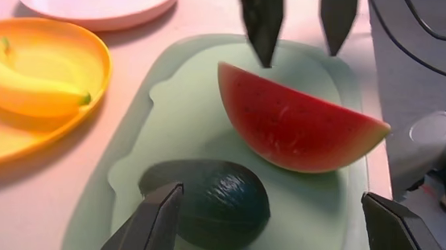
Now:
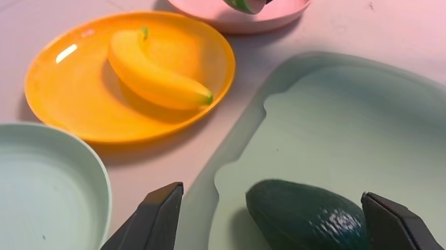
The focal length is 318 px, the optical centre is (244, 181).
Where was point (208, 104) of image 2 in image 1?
[87, 104]
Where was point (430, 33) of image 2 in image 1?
[300, 2]
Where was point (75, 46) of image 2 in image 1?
out of view
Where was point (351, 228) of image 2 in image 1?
[235, 186]
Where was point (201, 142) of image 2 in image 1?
[89, 145]
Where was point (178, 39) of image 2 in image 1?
[46, 45]
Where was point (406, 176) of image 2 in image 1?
hidden
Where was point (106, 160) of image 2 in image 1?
out of view
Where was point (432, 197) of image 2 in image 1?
hidden
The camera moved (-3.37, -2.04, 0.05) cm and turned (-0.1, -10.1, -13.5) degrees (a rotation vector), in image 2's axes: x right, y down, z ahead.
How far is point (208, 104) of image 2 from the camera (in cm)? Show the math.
In image 1: (87, 104)
Lens distortion: small
With the camera's turn undone = (87, 104) rotated by (0.1, 10.1, 13.5) degrees = (172, 82)
Disparity in x = 172 - 208 = -36 px
Pixels from centre = 172 - 244 = -72 px
Depth = (focal length · move right - pixels from centre · move ahead) / disparity = (318 · (-3.37) - (-72) · 0.05) / (-36) = (-1071.66 - (-3.6)) / (-36) = -1068.06 / (-36) = 29.7 cm
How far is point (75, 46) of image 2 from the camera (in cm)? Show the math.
In image 1: out of view, so can't triangulate
Depth ≈ 35.2 cm
